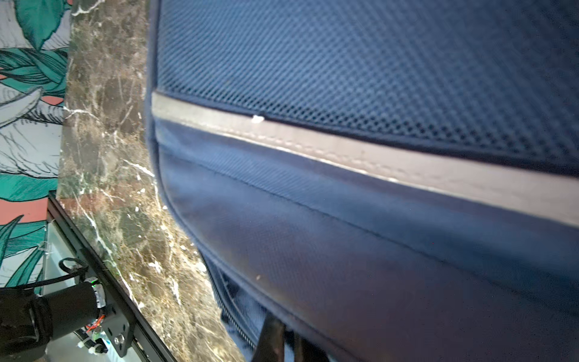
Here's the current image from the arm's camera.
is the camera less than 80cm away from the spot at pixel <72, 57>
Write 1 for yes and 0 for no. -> 1
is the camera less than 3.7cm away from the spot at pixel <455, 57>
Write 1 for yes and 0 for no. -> 0
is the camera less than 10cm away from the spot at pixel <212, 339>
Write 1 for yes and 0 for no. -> 0
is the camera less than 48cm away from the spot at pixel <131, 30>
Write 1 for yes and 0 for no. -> 1
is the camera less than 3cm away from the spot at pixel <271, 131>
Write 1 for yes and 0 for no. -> 0
